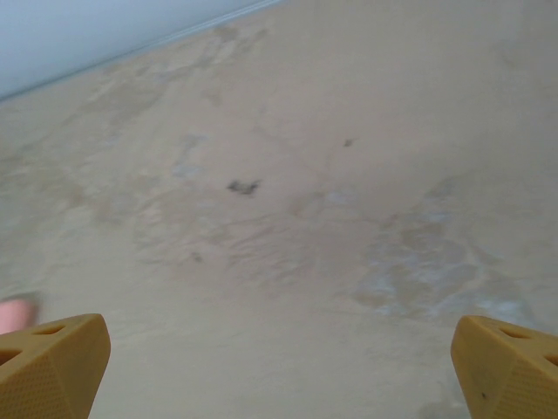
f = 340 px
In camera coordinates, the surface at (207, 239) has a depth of 29.5 cm.
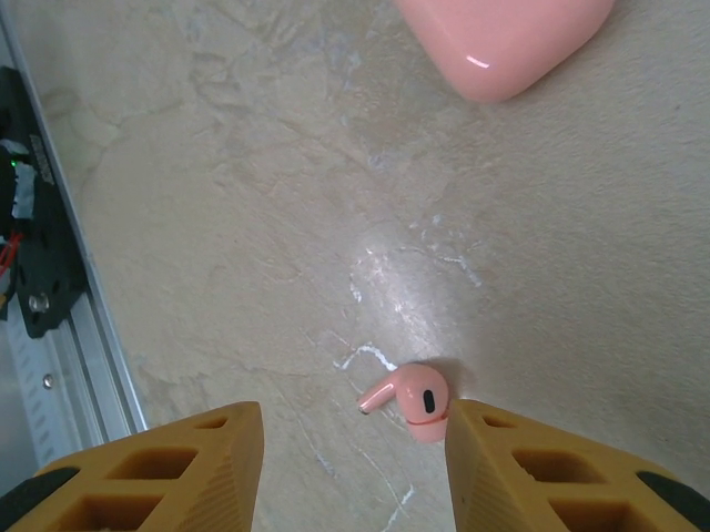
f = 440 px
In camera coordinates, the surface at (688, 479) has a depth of 9.8 cm.
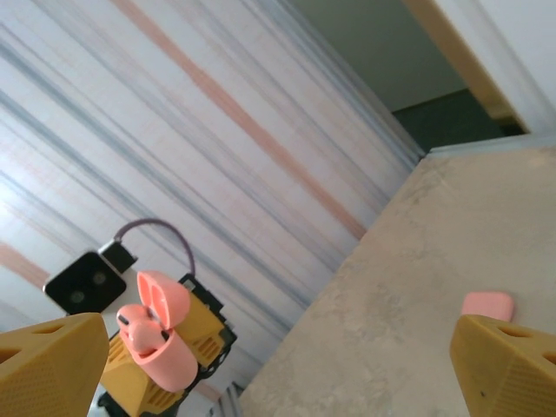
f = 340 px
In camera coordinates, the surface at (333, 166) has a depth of 85.3 cm.
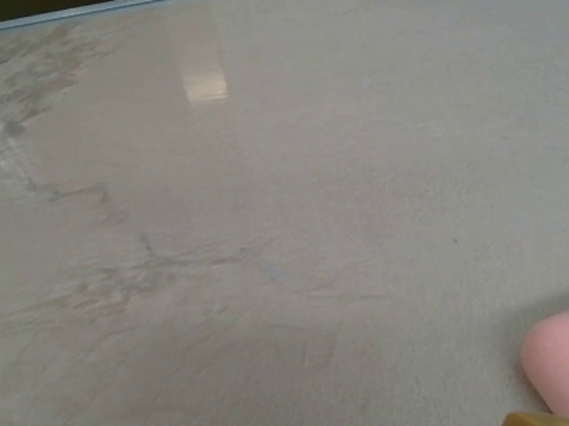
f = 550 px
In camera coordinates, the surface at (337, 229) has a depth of 24.8 cm.
